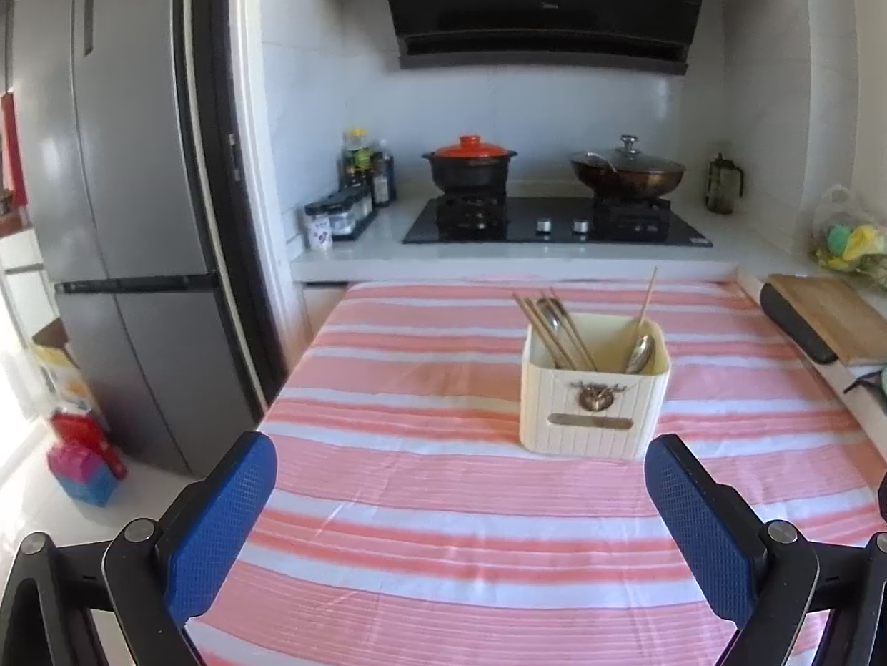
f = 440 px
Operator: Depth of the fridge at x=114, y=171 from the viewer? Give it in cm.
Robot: 81.7 centimetres
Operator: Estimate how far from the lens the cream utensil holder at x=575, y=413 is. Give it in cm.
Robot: 45.7 centimetres
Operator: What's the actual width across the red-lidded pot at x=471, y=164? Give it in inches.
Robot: 7.8 inches
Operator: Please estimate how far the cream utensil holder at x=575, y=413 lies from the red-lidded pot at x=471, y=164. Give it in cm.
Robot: 76.0 centimetres
